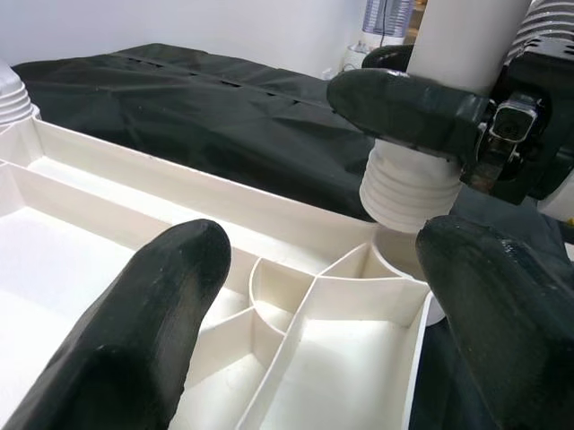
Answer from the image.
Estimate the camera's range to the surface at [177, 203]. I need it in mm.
Roughly 239 mm.

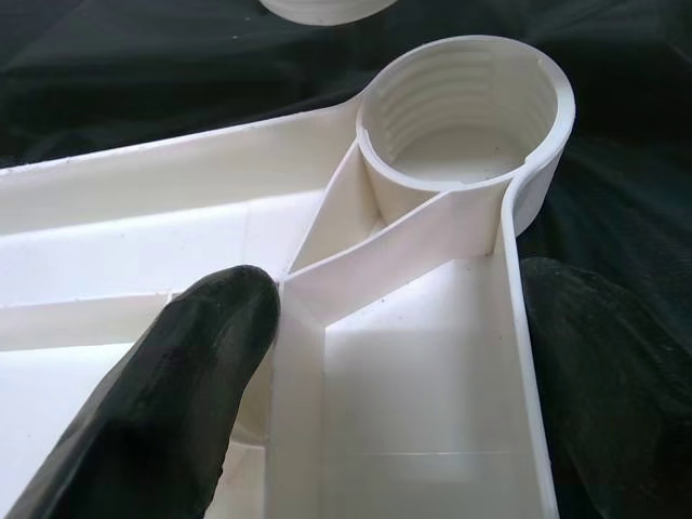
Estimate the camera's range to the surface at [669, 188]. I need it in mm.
Roughly 112 mm.

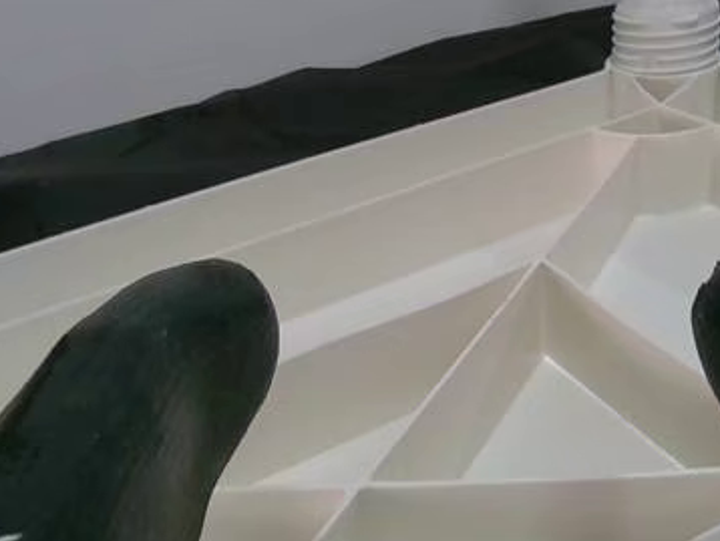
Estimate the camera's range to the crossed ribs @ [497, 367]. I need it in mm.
Roughly 219 mm.

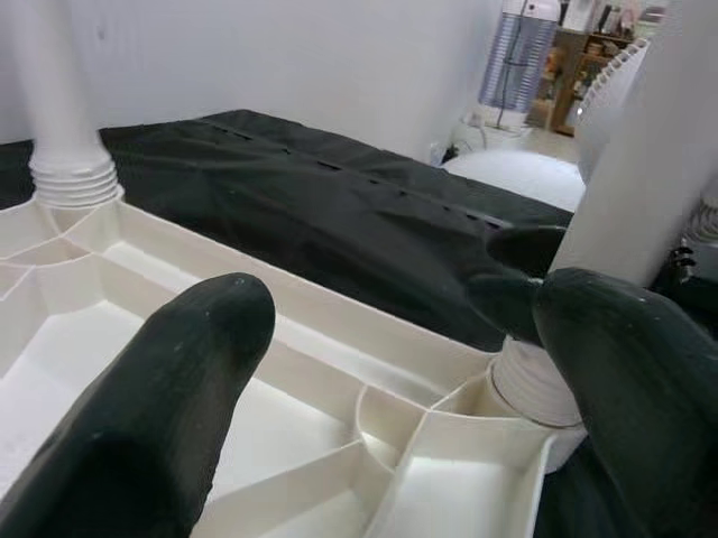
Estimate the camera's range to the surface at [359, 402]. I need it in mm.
Roughly 215 mm.

